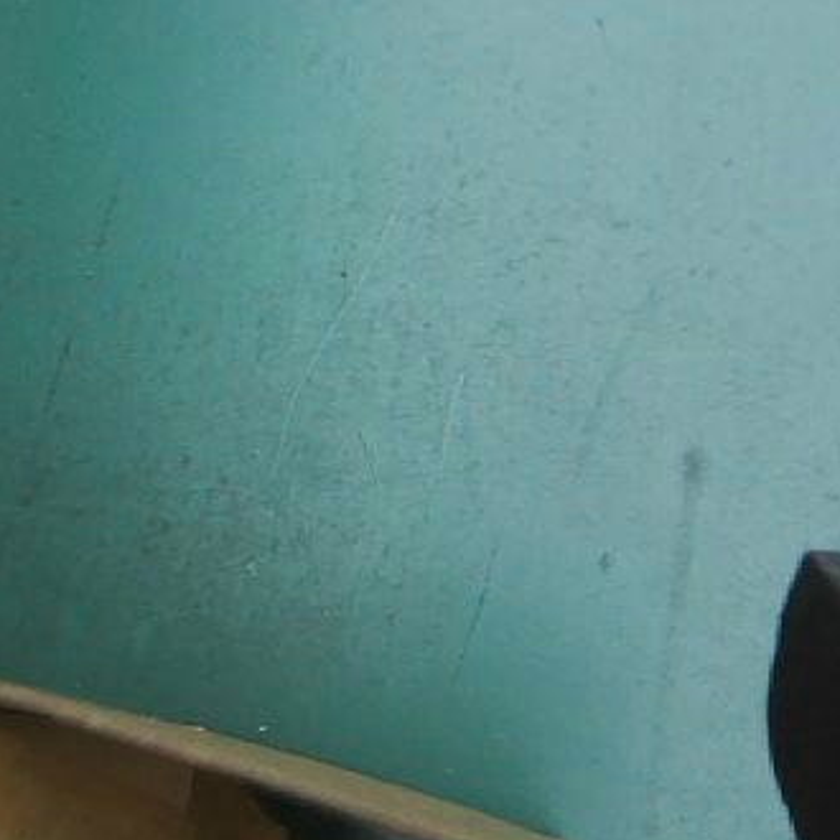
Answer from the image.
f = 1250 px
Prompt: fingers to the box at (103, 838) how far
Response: About 25.8 centimeters

